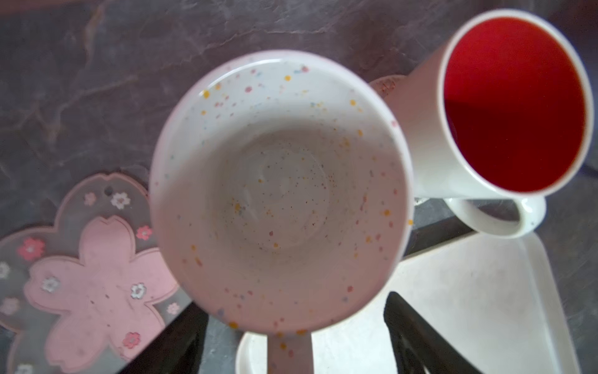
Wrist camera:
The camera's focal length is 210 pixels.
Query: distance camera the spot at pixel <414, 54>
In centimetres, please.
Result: 19.2 cm
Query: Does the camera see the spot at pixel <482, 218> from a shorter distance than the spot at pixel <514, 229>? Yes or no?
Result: no
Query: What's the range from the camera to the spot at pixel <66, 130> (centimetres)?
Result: 15.5 cm
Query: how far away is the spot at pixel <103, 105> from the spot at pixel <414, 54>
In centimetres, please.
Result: 26.2 cm
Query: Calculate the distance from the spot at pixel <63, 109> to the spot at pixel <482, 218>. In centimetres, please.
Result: 31.4 cm
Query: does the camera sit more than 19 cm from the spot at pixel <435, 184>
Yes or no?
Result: no
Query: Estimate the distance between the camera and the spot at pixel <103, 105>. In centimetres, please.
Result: 15.8 cm
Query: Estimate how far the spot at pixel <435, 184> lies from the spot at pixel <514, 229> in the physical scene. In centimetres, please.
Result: 5.9 cm
